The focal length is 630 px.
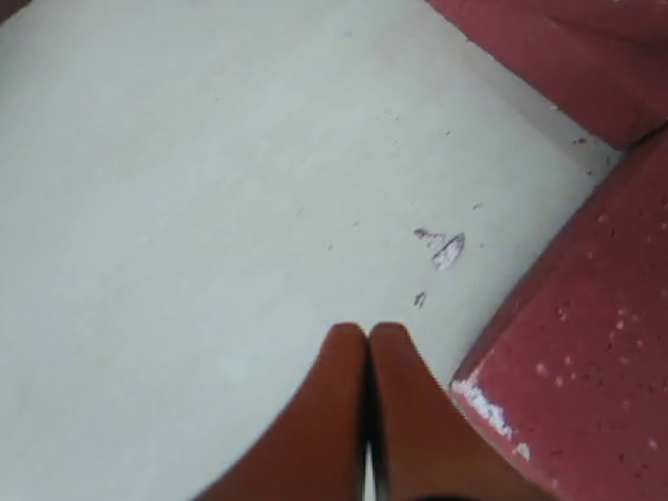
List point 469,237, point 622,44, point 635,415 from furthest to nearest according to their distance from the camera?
point 469,237 → point 622,44 → point 635,415

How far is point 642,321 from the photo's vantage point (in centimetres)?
21.0

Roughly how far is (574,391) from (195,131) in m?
0.183

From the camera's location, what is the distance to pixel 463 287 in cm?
26.6

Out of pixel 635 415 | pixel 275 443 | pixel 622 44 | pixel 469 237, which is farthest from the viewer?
pixel 469 237

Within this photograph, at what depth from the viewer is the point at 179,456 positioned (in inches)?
9.97

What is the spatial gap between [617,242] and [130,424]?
0.634 ft

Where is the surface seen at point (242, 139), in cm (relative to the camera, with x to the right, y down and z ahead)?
(-4.0, -4.9, 27.7)

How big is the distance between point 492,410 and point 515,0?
0.154 metres

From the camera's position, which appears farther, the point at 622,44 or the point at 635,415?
the point at 622,44

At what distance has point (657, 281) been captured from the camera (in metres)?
0.212

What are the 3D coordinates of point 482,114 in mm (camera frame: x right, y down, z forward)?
(67, -61, 279)

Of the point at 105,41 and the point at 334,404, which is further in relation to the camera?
the point at 105,41

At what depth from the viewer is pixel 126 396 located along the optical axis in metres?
0.257

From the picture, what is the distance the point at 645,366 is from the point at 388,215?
114mm

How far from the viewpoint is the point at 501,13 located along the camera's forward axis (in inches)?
9.95

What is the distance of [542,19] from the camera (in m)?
0.239

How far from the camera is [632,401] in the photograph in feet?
0.672

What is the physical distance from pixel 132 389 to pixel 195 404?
0.025 meters

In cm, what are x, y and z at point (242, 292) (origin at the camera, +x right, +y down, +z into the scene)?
(-3.8, 1.7, 26.5)

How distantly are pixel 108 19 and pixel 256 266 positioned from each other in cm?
13.2

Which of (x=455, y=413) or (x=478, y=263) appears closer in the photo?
(x=455, y=413)

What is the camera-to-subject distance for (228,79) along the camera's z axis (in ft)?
0.923
